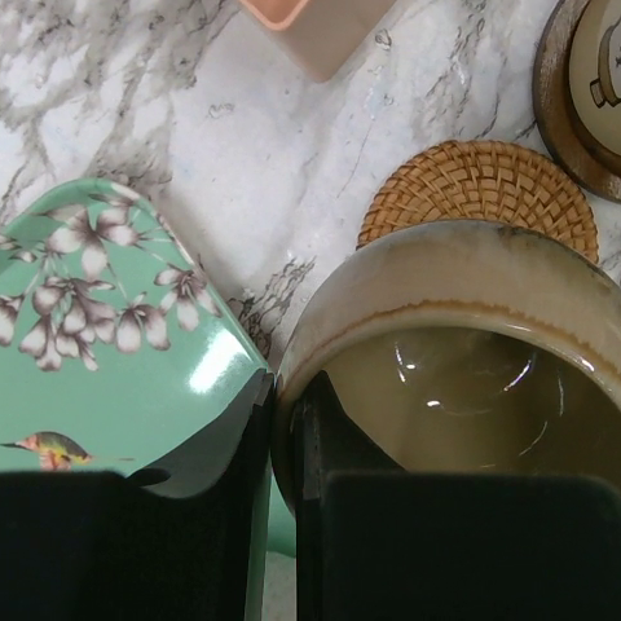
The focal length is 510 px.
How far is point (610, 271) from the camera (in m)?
0.228
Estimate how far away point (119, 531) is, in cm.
3.1
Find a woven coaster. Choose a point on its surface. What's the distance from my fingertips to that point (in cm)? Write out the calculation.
Where the fingertips would meet: at (289, 380), depth ~ 14.9 cm
Woven coaster: at (500, 181), depth ~ 22.0 cm
Ahead = object depth - fingertip depth = 22.0 - 14.9 = 7.1 cm
Right of the fingertips ~ 8.8 cm
Down from the fingertips ~ -7.7 cm
Distance = sqrt(ahead**2 + right**2 + down**2) = sqrt(7.1**2 + 8.8**2 + (-7.7)**2) = 13.7 cm
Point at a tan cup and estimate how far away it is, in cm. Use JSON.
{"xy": [471, 274], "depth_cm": 10.7}
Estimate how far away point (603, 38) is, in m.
0.168
